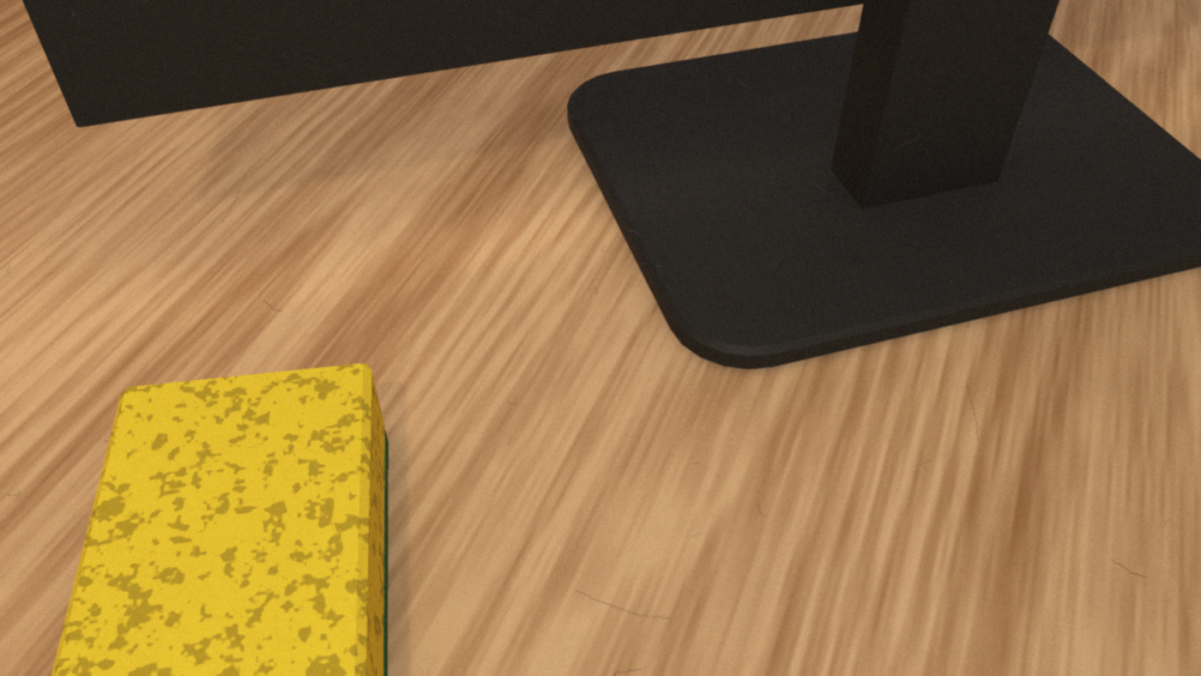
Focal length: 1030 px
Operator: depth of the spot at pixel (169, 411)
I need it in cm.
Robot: about 26.7cm
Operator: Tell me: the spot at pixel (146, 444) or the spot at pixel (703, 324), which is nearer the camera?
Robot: the spot at pixel (146, 444)
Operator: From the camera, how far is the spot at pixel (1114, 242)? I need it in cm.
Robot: about 35.2cm
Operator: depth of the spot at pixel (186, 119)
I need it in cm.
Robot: about 42.1cm
